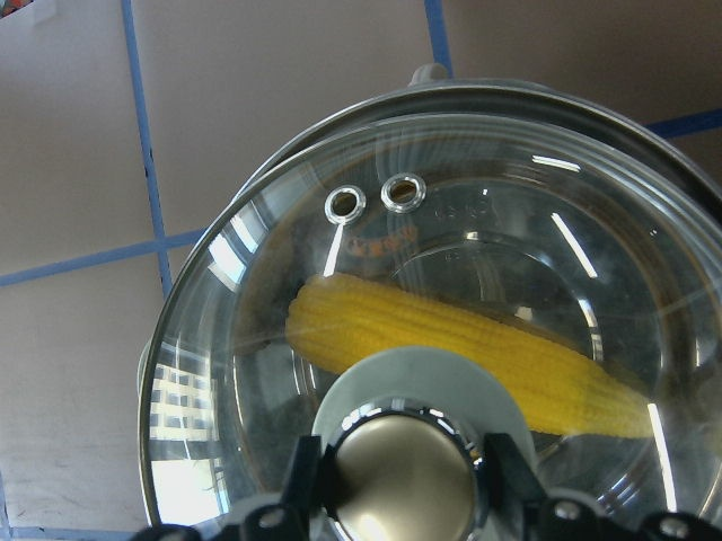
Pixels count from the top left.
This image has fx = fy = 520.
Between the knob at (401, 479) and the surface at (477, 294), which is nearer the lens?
knob at (401, 479)
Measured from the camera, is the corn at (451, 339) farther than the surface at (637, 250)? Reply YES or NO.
YES
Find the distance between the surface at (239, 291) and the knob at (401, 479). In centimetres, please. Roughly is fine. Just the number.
13
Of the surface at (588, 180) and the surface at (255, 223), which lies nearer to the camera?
surface at (588, 180)
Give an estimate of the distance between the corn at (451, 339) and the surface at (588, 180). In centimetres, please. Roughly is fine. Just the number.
9
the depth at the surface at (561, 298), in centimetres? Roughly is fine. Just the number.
23
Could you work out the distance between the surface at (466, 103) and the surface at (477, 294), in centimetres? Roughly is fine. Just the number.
9
